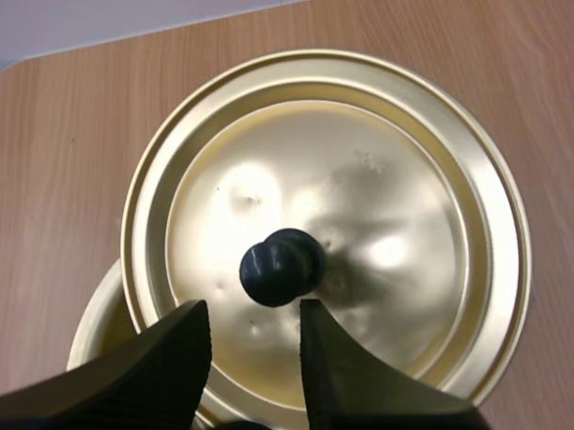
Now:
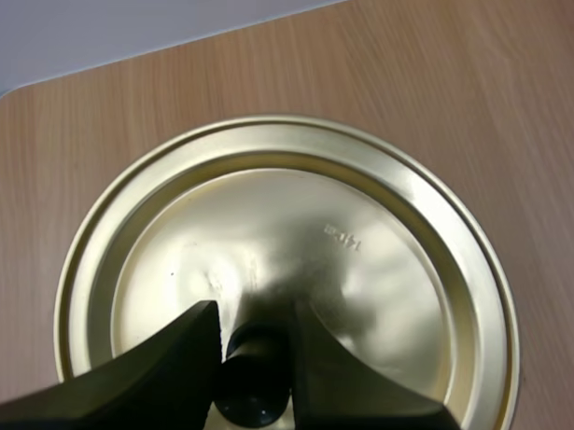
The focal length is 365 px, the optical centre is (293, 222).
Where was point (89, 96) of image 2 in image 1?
[95, 70]
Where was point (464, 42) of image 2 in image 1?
[493, 33]
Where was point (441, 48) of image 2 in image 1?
[467, 39]
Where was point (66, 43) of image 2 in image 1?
[76, 11]
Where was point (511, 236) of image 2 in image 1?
[538, 241]
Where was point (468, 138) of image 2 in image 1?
[493, 133]
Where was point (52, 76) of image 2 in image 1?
[60, 48]
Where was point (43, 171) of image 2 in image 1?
[39, 143]
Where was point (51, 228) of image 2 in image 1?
[39, 202]
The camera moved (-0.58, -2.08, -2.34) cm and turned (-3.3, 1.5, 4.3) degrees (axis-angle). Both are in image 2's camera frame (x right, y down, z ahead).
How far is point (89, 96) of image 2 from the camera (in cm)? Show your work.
Same point in image 1: (95, 70)
Lens distortion: small
With the camera's turn undone = (95, 70) rotated by (3.3, -1.5, -4.3) degrees = (65, 59)
Parallax in y = 59 − 96 = -37 px
Pixels from centre = 59 − 222 = -163 px
Depth = (focal length × move down − pixels from centre × move ahead) / parallax = (365 × (-2.08) − (-163) × (-2.34)) / (-37) = (-759.2 − 381.42) / (-37) = -1140.62 / (-37) = 30.8 cm
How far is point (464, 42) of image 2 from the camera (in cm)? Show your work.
Same point in image 1: (493, 33)
Lens distortion: small
With the camera's turn undone = (493, 33) rotated by (3.3, -1.5, -4.3) degrees = (471, -6)
Parallax in y = -6 − 42 = -48 px
Pixels from centre = -6 − 222 = -228 px
Depth = (focal length × move down − pixels from centre × move ahead) / parallax = (365 × (-2.08) − (-228) × (-2.34)) / (-48) = (-759.2 − 533.52) / (-48) = -1292.72 / (-48) = 26.9 cm
